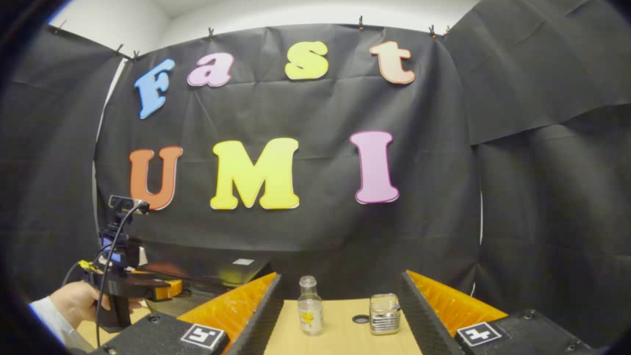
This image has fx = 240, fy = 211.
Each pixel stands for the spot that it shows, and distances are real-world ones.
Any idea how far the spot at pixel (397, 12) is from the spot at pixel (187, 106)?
Estimated: 129.0 centimeters.

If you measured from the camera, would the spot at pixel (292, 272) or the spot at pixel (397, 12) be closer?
That would be the spot at pixel (292, 272).

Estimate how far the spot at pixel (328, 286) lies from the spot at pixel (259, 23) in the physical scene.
My estimate is 149.9 centimeters.

